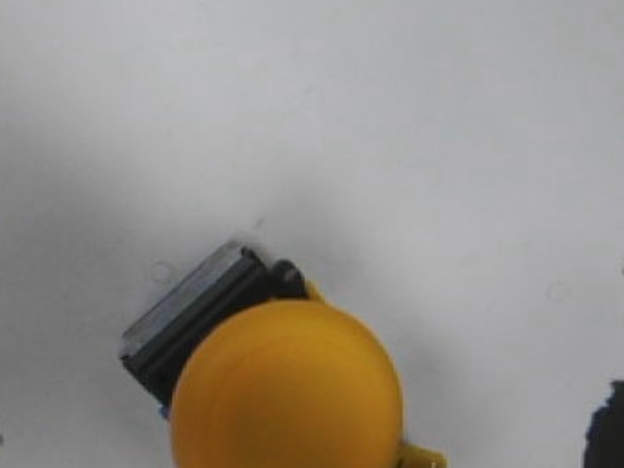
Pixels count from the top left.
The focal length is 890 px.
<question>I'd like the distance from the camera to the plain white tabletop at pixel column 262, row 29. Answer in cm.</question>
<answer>Depth: 21 centimeters.</answer>
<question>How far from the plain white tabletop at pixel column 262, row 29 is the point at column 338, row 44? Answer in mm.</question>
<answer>Roughly 19 millimeters in a straight line.</answer>
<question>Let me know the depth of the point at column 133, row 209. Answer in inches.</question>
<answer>The depth is 8 inches.</answer>
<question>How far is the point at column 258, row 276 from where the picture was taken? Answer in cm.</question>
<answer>The depth is 19 centimeters.</answer>
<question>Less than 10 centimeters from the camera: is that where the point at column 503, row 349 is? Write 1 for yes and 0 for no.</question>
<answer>0</answer>
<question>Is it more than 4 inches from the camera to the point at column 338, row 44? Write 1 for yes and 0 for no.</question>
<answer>1</answer>
